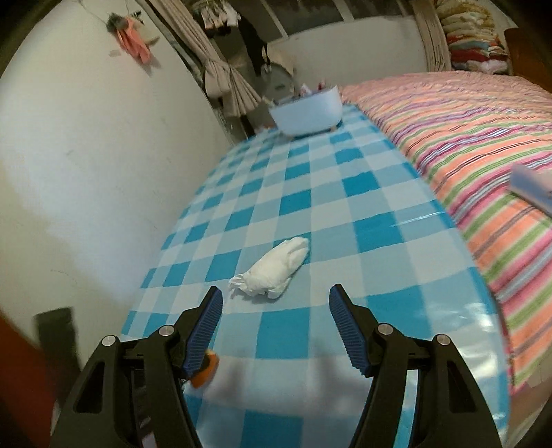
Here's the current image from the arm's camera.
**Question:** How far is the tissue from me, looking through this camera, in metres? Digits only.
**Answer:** 0.217

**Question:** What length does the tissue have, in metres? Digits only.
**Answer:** 0.091

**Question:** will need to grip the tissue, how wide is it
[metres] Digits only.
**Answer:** 0.043

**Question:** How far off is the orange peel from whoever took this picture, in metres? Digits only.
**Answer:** 0.174

